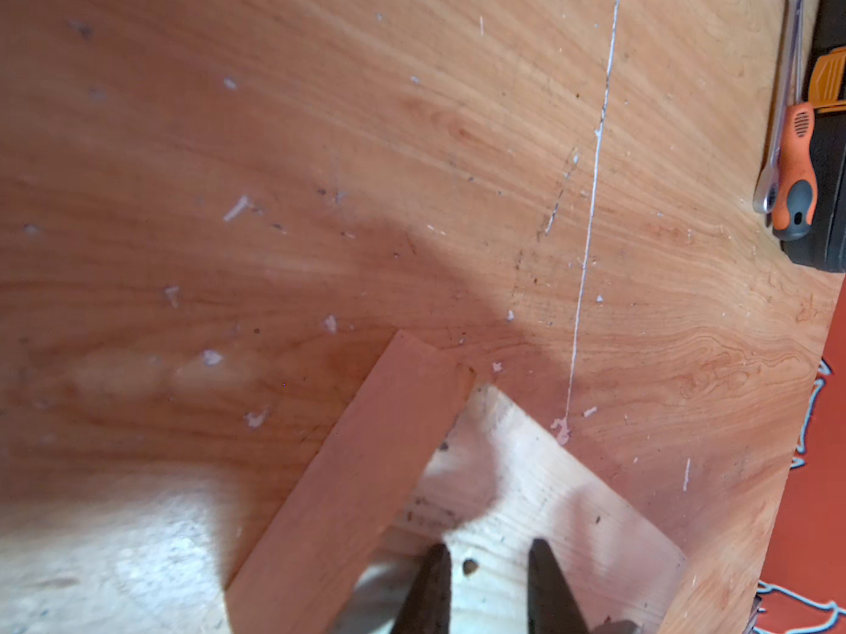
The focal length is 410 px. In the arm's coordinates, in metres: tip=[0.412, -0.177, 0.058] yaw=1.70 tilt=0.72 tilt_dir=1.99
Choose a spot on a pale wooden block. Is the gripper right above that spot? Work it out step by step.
Pale wooden block: pixel (525, 476)
Spot straight below the gripper: (472, 548)
Offset right in the picture ≈ 0.018 m
Offset up in the picture ≈ 0.012 m
Picture right, in the arm's axes = (cos(yaw), sin(yaw)) = (cos(1.70), sin(1.70)) = (-0.129, 0.992)
Picture up, in the arm's axes = (-sin(yaw), cos(yaw)) = (-0.992, -0.129)
Move = offset right · picture right + offset up · picture up = 0.018 · (-0.129, 0.992) + 0.012 · (-0.992, -0.129) = (-0.014, 0.016) m
Goal = tip + move = (0.412, -0.177) + (-0.014, 0.016) = (0.398, -0.161) m
Distance to move = √((-0.014)² + 0.016²) = 0.021 m
Lined up (within 0.02 m)? 0.021 ≥ 0.02, so no
